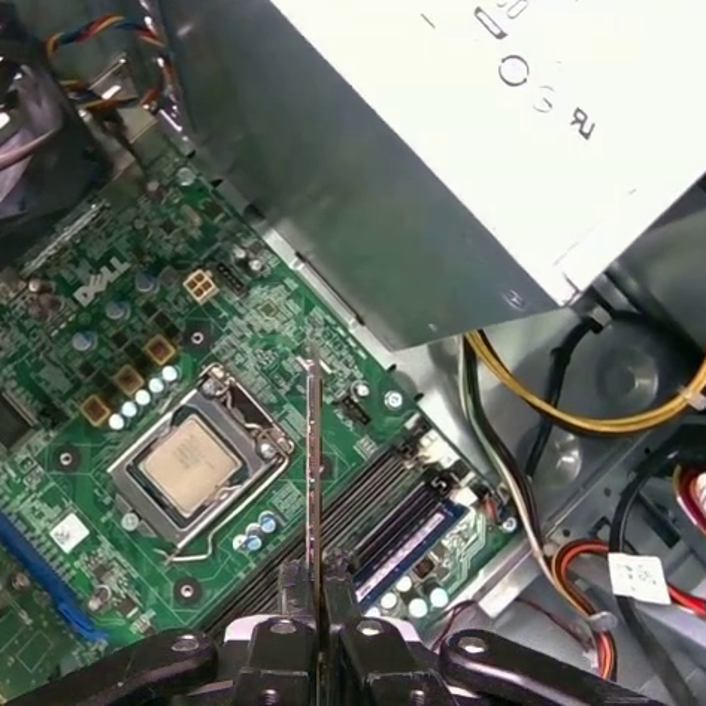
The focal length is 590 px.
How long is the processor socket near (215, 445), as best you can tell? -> 6.7cm.
